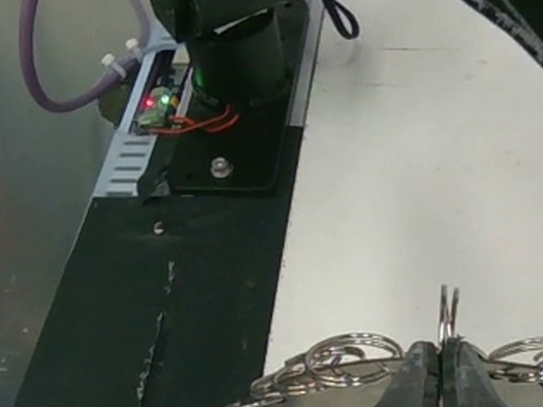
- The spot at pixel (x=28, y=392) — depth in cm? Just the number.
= 42.4
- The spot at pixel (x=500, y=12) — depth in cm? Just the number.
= 14.3
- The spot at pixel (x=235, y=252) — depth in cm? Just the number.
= 46.3
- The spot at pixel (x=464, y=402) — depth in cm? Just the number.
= 10.2
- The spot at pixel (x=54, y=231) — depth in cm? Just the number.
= 49.7
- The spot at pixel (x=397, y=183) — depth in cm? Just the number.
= 47.8
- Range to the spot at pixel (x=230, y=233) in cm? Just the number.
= 47.3
